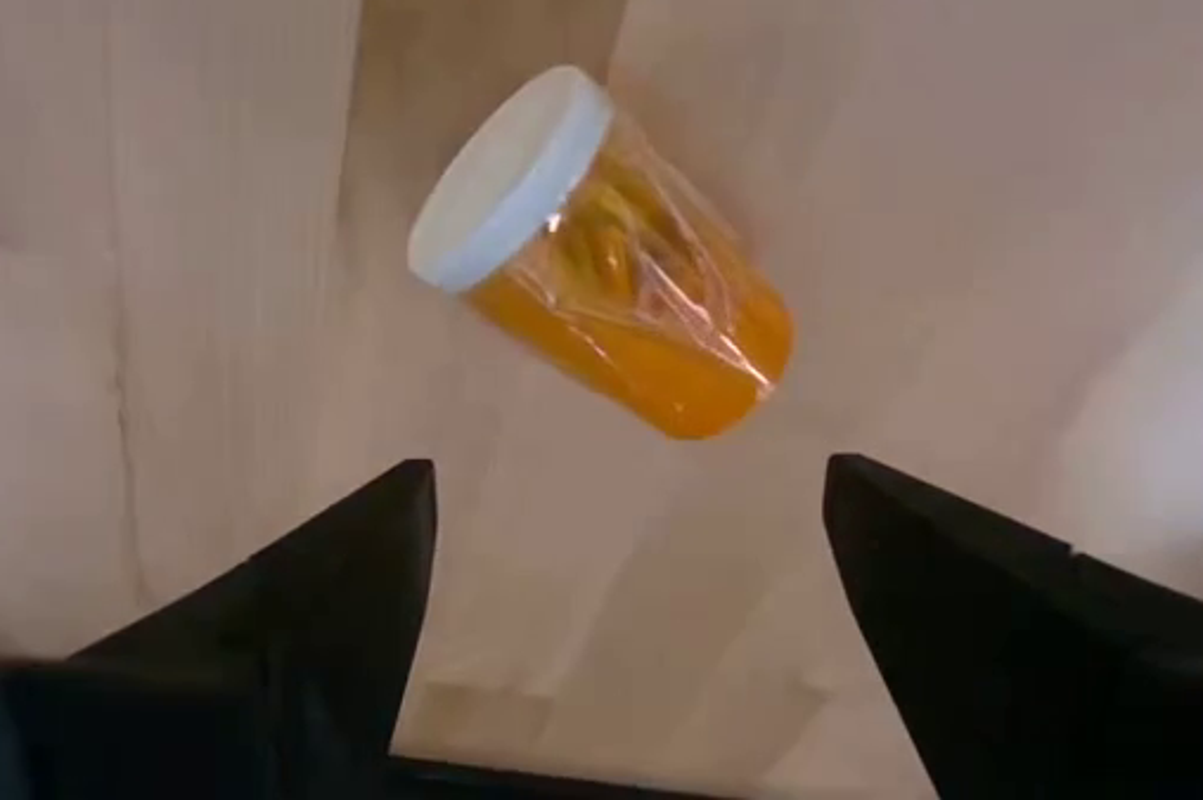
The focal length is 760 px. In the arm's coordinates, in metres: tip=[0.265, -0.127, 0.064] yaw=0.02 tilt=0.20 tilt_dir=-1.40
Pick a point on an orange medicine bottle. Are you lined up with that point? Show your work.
Orange medicine bottle: at (605, 256)
Going straight down, the gripper lands at: (604, 379)
Error right in the picture ≈ -0.001 m
Error up in the picture ≈ 0.024 m
Picture right, in the arm's axes = (cos(yaw), sin(yaw)) = (cos(0.02), sin(0.02)) = (1.000, 0.020)
Picture up, in the arm's axes = (-sin(yaw), cos(yaw)) = (-0.020, 1.000)
Move = error right · picture right + error up · picture up = -0.001 · (1.000, 0.020) + 0.024 · (-0.020, 1.000) = (-0.001, 0.024) m
Goal = tip + move = (0.265, -0.127) + (-0.001, 0.024) = (0.264, -0.103) m
Distance to move = √((-0.001)² + 0.024²) = 0.024 m
Lined up (within 0.02 m)? 0.024 ≥ 0.02, so no
